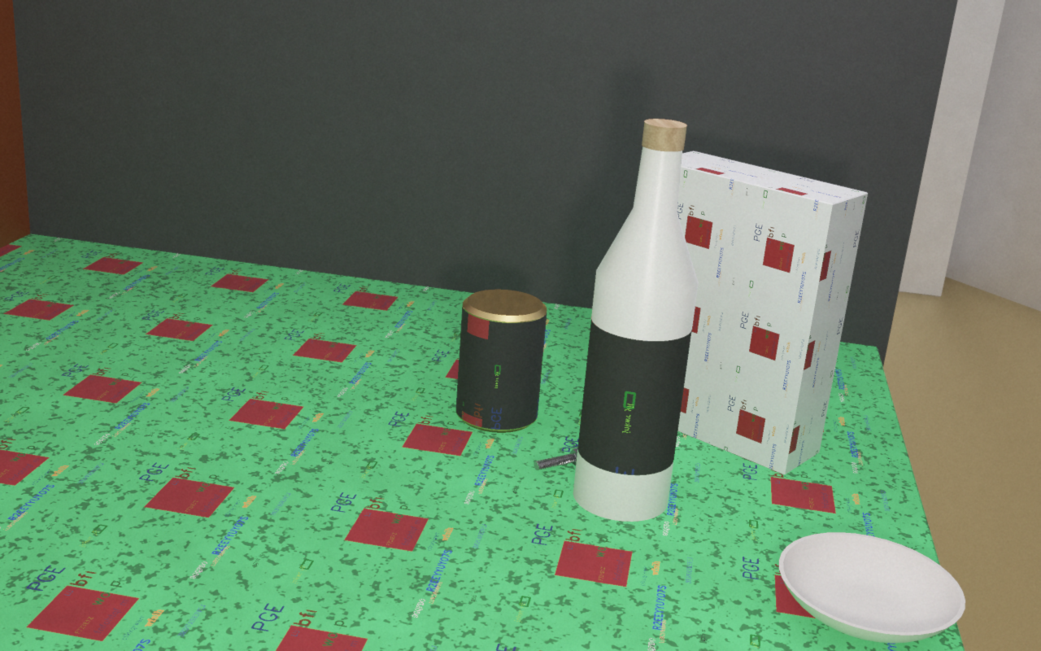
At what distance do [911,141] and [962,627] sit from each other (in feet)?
3.337

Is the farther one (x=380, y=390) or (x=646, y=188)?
(x=380, y=390)

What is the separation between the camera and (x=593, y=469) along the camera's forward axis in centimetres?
90.2

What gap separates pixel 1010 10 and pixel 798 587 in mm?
3077

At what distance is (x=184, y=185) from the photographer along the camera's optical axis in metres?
1.386

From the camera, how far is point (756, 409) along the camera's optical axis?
1001mm

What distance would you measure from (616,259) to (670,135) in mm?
97

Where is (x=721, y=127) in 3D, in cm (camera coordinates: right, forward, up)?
(21.4, 125.2, 21.1)

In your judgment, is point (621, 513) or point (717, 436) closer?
point (621, 513)

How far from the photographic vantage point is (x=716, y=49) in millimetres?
1226

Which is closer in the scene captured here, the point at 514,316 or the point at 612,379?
the point at 612,379

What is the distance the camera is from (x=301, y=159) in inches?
53.12

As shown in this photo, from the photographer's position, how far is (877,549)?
0.855 metres

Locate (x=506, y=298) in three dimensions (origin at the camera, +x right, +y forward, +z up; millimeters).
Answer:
(-13, 1033, 24)

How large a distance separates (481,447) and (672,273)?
257 mm

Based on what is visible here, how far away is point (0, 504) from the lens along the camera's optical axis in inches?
33.84

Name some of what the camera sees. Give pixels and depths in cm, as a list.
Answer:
- bottle (638,345): 85.3 cm
- bolt (556,460): 97.2 cm

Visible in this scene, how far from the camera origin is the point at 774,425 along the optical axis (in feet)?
3.257
